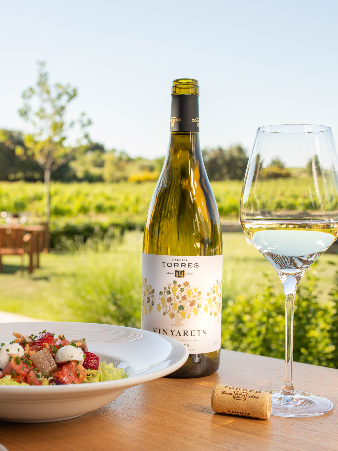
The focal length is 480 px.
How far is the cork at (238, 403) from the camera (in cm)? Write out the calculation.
Opposite edges: (211, 397), (271, 407)
Real size ≈ 10.0 cm
Size in pixels = √((271 - 211)² + (407 - 397)²) = 61 px
Distance from the camera = focal length × real size / size in pixels = 480 × 10.0 / 61 = 78.7 cm
